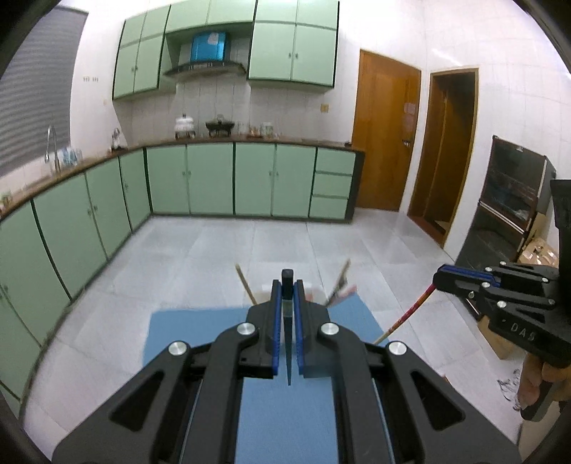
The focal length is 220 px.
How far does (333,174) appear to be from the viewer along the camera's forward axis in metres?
1.990

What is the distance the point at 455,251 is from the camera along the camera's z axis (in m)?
1.767

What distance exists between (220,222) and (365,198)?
182.4cm

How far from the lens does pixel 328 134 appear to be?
230.1cm

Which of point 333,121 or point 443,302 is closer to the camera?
point 443,302

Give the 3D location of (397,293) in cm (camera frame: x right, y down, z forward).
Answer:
(76.5, 41.3, 135.2)

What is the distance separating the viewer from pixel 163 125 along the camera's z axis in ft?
6.824

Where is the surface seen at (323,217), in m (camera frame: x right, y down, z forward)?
(0.371, -0.164, 2.210)

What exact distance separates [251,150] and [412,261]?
174.7 centimetres

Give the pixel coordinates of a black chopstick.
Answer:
[287,350]

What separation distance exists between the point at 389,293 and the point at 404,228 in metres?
1.293

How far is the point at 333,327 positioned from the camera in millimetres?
79

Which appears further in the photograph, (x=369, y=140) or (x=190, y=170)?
(x=369, y=140)

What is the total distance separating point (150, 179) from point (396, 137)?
2.889 m

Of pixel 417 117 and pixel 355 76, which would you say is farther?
pixel 417 117

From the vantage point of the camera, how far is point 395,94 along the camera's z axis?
2.060 metres

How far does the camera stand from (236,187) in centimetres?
200.2

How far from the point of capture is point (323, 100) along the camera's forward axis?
2.112 metres
